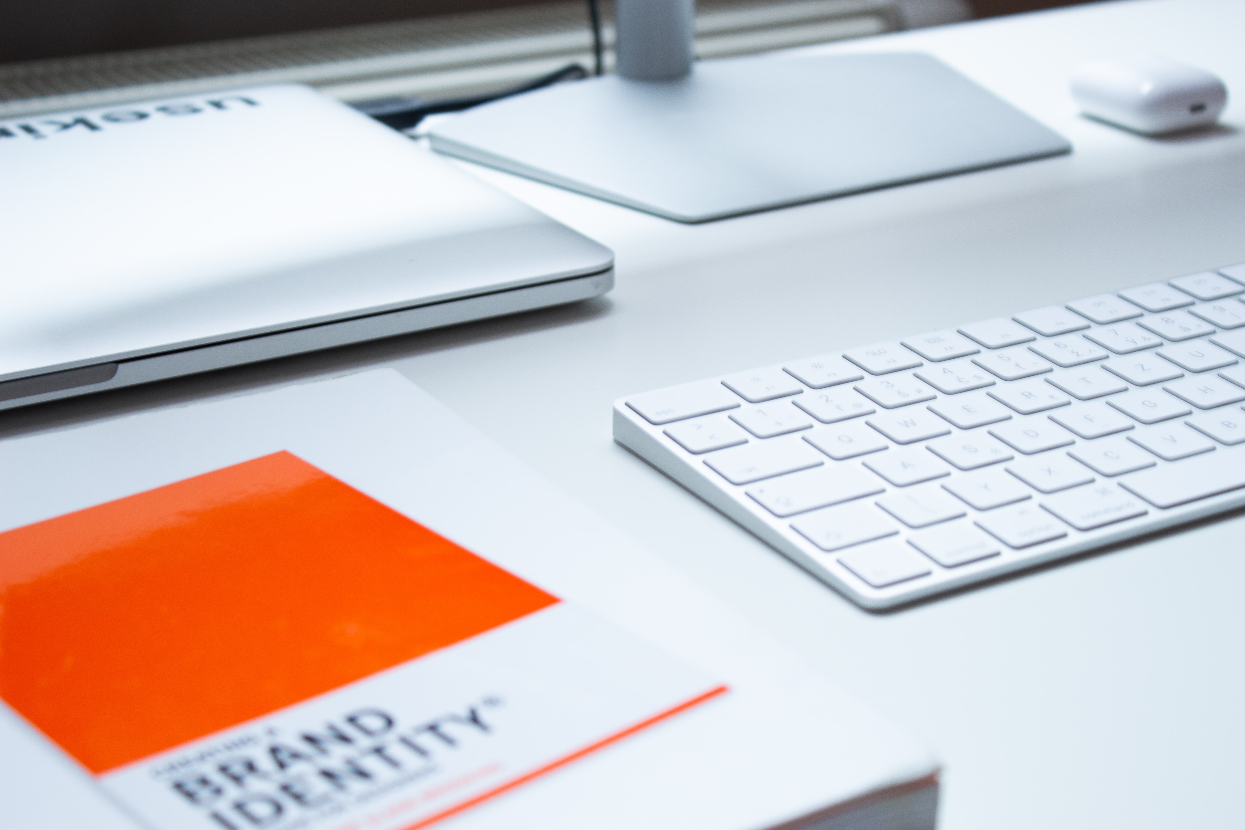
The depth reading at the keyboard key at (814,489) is 39 cm.
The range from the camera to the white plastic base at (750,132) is 55 cm.
